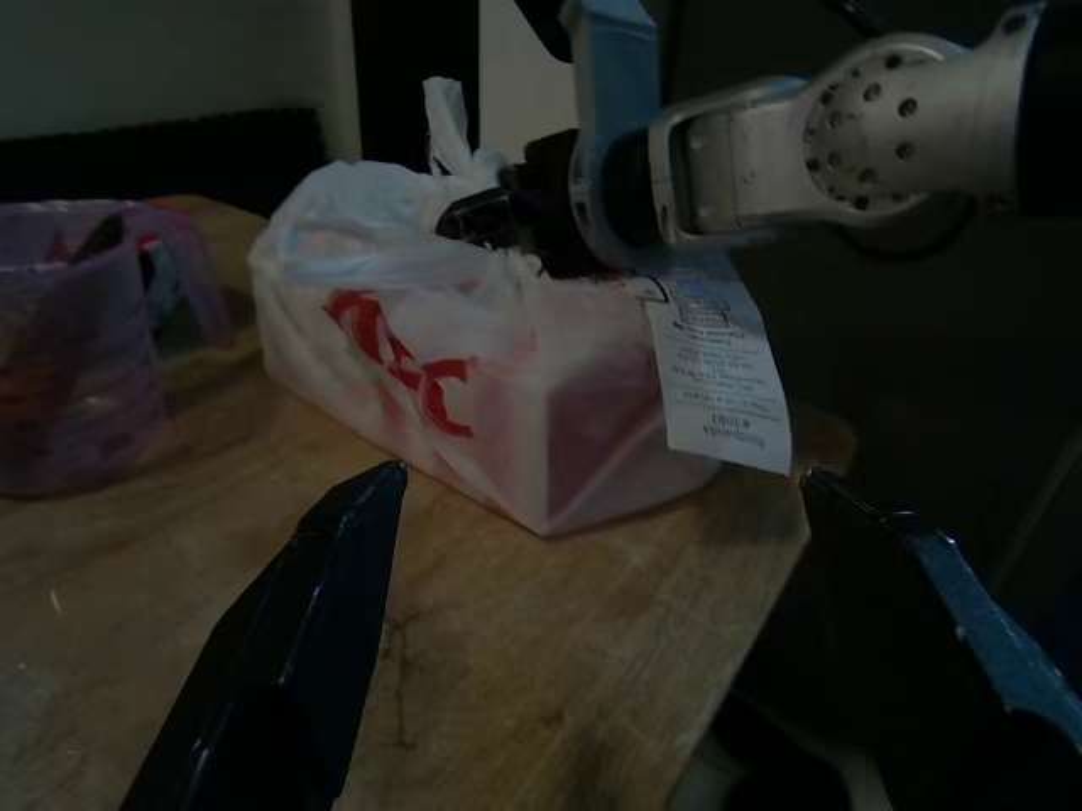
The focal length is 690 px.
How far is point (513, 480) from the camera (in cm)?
29.2
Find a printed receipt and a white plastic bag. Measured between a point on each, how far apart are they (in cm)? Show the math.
Printed receipt: at (722, 396), depth ≈ 25.3 cm
White plastic bag: at (497, 375), depth ≈ 26.7 cm
Offset across the image ≈ 8.4 cm
Depth offset = 26.7 - 25.3 = 1.4 cm
Distance = √(offset across the image² + depth offset²) = √(8.4² + 1.4²) = 8.5 cm
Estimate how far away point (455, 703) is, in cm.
22.9
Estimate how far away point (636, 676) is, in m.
0.24
